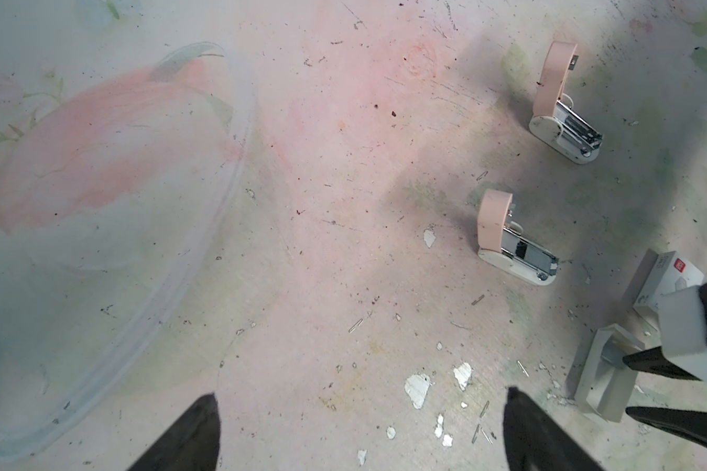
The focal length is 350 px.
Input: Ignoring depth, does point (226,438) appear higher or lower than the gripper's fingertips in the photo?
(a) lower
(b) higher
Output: a
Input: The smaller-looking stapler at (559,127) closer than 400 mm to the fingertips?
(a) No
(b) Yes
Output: b
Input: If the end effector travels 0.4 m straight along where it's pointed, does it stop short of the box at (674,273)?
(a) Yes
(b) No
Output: b
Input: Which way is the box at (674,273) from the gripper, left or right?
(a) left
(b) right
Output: b
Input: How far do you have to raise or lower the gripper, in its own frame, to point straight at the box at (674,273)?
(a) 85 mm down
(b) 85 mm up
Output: a
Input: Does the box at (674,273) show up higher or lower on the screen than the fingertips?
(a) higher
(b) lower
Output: a
